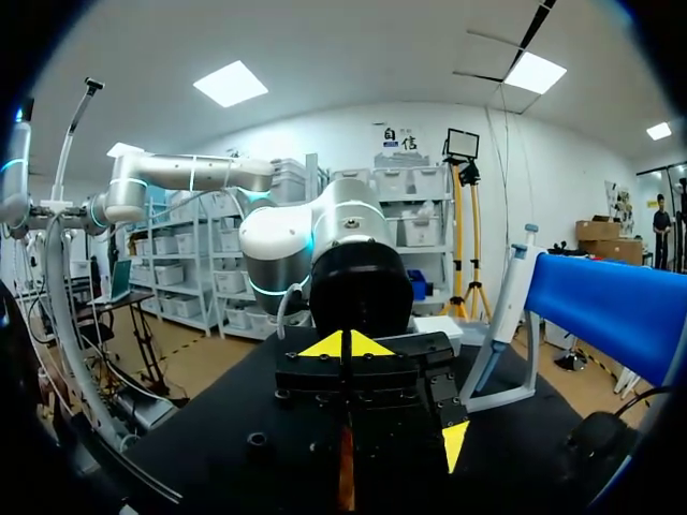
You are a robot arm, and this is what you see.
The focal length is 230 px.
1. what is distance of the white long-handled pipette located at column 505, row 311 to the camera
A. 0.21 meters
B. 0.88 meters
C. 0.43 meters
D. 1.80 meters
A
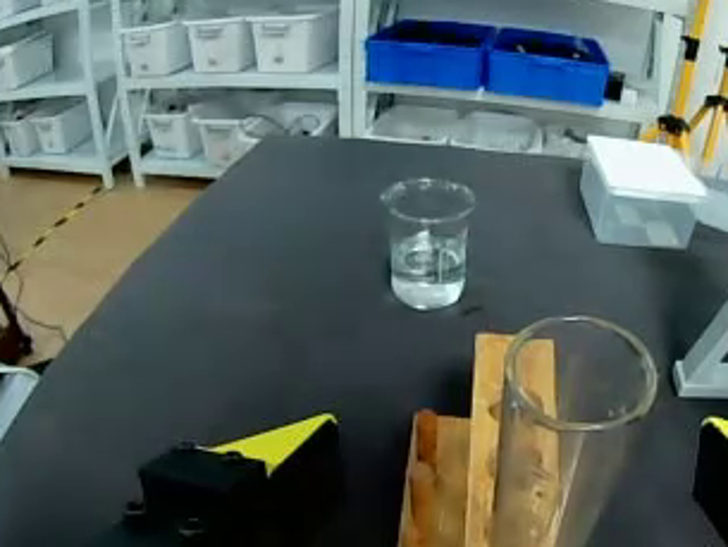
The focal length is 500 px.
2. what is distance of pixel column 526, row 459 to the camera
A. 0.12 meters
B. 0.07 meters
B
